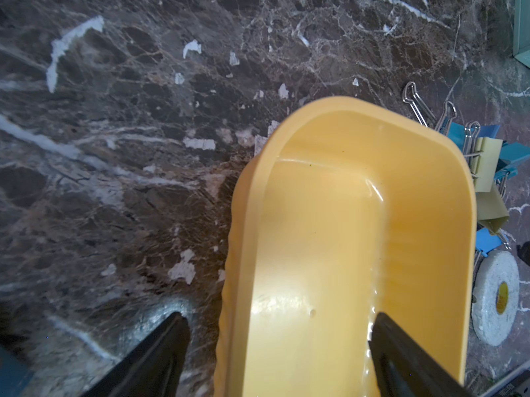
Q: Advance the TCP 270 mm along its approach direction: would it remain short of the tape roll?
A) Yes
B) No
A: B) No
Q: Is the tape roll on the left or right of the gripper as seen in the photo?
A) right
B) left
A: A) right
